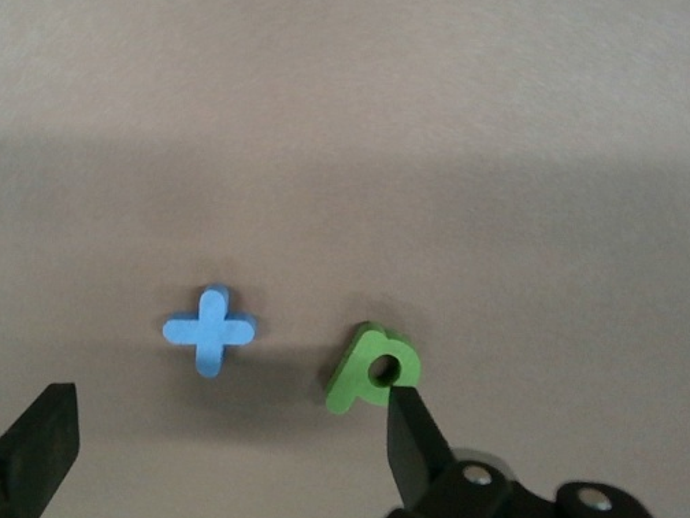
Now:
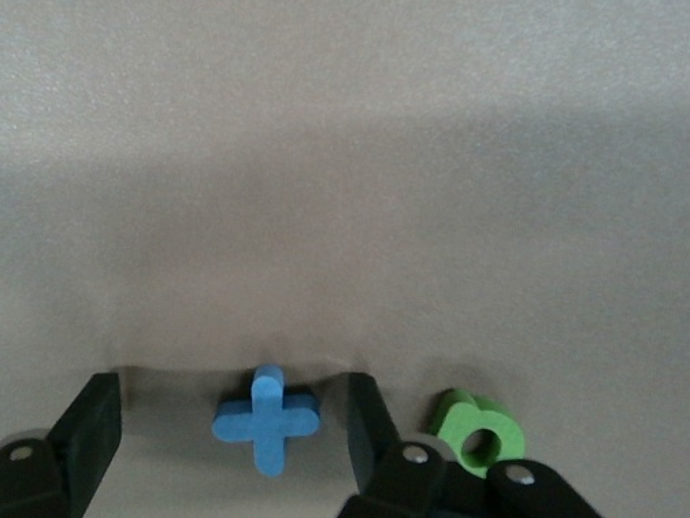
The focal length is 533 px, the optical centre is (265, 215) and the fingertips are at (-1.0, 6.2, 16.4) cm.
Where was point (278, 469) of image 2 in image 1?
[215, 371]
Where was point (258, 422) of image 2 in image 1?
[202, 328]
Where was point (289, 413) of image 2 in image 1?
[229, 323]
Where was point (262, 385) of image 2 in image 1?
[209, 298]
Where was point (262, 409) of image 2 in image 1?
[207, 317]
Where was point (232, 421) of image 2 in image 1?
[180, 325]
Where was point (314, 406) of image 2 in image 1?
[250, 321]
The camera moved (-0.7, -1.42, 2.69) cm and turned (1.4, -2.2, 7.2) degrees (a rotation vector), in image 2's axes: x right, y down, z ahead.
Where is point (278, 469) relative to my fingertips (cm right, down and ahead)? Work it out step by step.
Same point in image 1: (215, 371)
Lens distortion: small
Without the rotation = (215, 371) rotated by (-1.4, 2.2, -7.2) degrees = (256, 389)
Disparity in y = 389 - 469 = -80 px
Pixels from centre = 389 - 215 = 174 px
Depth = (focal length × move down - pixels from centre × move ahead) / disparity = (533 × (-1.42) - 174 × 2.69) / (-80) = (-756.86 - 468.06) / (-80) = -1224.92 / (-80) = 15.3 cm
Right of the camera = (x - centre x) × depth / focal length = (278 - 265) × 15.3 / 533 = 0.4 cm
Down from the camera = (y - centre y) × depth / focal length = (469 - 215) × 15.3 / 533 = 7.3 cm
From the fingertips = (right, down, depth) - fingertips = (0.4, 7.3, 15.3) - (-1.0, 6.2, 16.4) = (1.4, 1.1, -1.1) cm
If I closed now, would that point be between the fingertips? yes
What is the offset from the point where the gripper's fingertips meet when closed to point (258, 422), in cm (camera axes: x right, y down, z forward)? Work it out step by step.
Same point in image 1: (202, 328)
Lens distortion: small
Without the rotation = (202, 328) rotated by (-1.4, 2.2, -7.2) degrees = (238, 347)
Disparity in y = 347 - 422 = -75 px
Pixels from centre = 347 - 215 = 132 px
Depth = (focal length × move down - pixels from centre × move ahead) / disparity = (533 × (-1.42) - 132 × 2.69) / (-75) = (-756.86 - 355.08) / (-75) = -1111.94 / (-75) = 14.8 cm
Right of the camera = (x - centre x) × depth / focal length = (258 - 265) × 14.8 / 533 = -0.2 cm
Down from the camera = (y - centre y) × depth / focal length = (422 - 215) × 14.8 / 533 = 5.7 cm
From the fingertips = (right, down, depth) - fingertips = (-0.2, 5.7, 14.8) - (-1.0, 6.2, 16.4) = (0.8, -0.5, -1.6) cm
If I closed now, would that point be between the fingertips? yes
